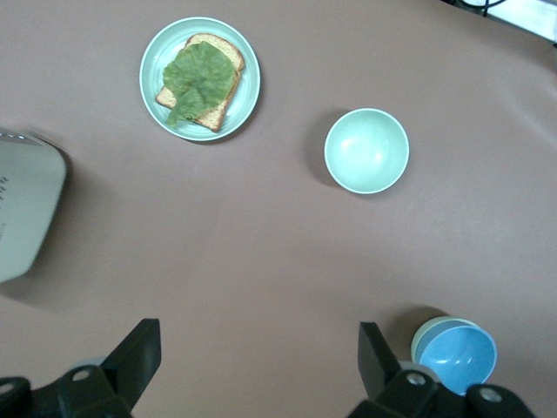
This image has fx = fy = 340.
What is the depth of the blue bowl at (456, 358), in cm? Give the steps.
True size ≈ 13.6 cm
Edge pixels: (421, 326), (489, 376)
Apparent size = sqrt((489 - 421)^2 + (376 - 326)^2) = 84 px
Depth = focal length * true size / apparent size = 340 * 13.6 / 84 = 55.0 cm
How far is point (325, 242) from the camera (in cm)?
60.5
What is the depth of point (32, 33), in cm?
57.0
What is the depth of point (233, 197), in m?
0.598
